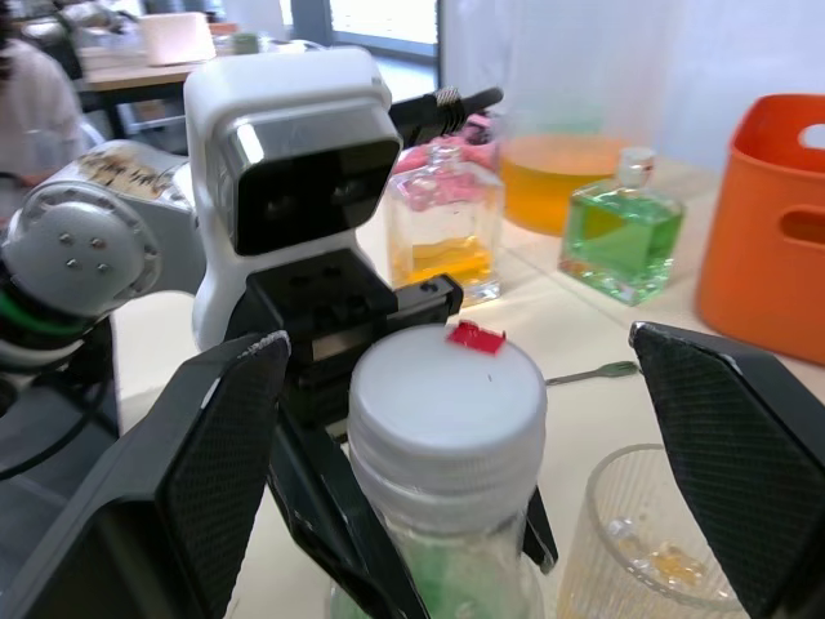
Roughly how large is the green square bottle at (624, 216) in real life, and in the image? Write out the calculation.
Real size ≈ 12.9 cm
Edge pixels: (606, 293), (641, 148)
Apparent size = √((641 − 606)² + (293 − 148)²) = 149 px
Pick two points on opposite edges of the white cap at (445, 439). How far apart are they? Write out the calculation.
Real size ≈ 3.8 cm
Edge pixels: (438, 532), (453, 343)
Apparent size = √((453 − 438)² + (532 − 343)²) = 190 px
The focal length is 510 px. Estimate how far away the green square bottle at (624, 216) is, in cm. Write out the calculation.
Distance from the camera = focal length × real size / apparent size = 510 × 12.9 / 149 = 44.2 cm
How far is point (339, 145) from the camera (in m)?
0.11
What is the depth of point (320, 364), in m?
0.14
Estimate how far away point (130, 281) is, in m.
0.21
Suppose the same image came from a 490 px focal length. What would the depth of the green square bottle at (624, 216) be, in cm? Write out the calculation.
Distance from the camera = focal length × real size / apparent size = 490 × 12.9 / 149 = 42.4 cm
